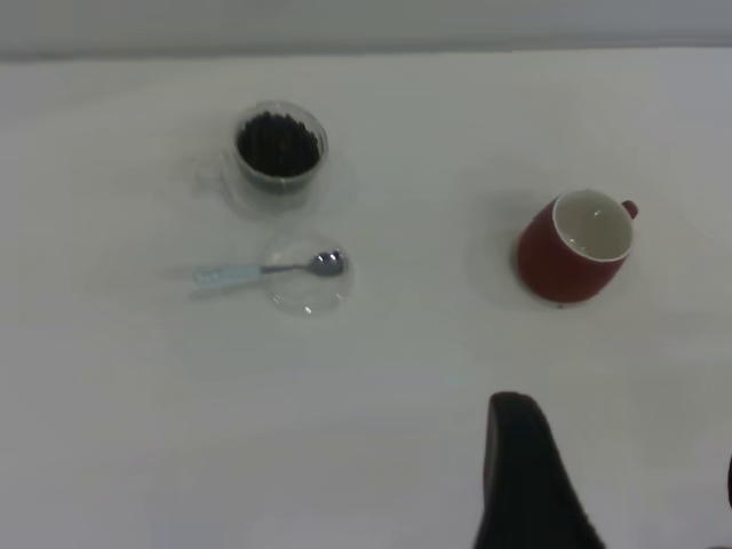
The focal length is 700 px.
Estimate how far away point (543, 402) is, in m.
0.629
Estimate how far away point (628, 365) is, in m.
0.661
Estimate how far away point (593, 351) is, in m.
0.661
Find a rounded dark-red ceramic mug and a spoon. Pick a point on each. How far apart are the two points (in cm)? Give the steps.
Rounded dark-red ceramic mug: at (575, 245), depth ≈ 62.5 cm
Spoon: at (328, 263), depth ≈ 65.3 cm
Difference across the image ≈ 22.2 cm
Depth difference = 65.3 - 62.5 = 2.8 cm
Straight-line distance = sqrt(difference across the image^2 + depth difference^2) = sqrt(22.2^2 + 2.8^2) = 22.4 cm
